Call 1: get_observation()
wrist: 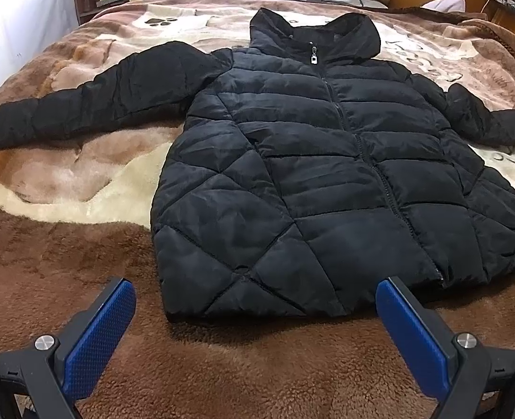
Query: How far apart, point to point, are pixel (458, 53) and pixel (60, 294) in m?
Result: 1.247 metres
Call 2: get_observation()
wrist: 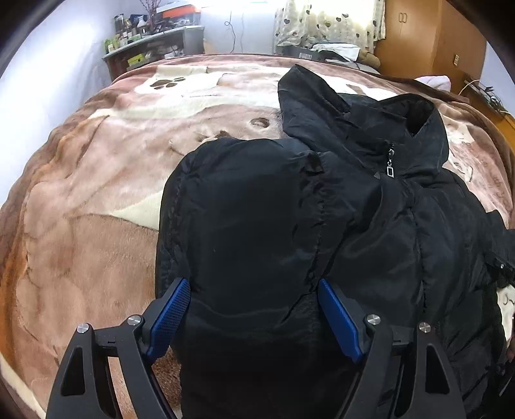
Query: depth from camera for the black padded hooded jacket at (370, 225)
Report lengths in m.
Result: 0.115 metres
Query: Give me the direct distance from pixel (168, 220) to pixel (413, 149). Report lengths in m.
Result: 0.303 metres
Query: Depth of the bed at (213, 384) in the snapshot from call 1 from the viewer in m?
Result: 0.191 metres
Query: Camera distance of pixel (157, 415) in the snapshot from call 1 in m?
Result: 0.171 metres
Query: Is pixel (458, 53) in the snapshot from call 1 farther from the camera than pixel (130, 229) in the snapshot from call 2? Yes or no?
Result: yes
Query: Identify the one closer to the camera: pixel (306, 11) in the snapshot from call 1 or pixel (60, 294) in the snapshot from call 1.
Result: pixel (60, 294) in the snapshot from call 1
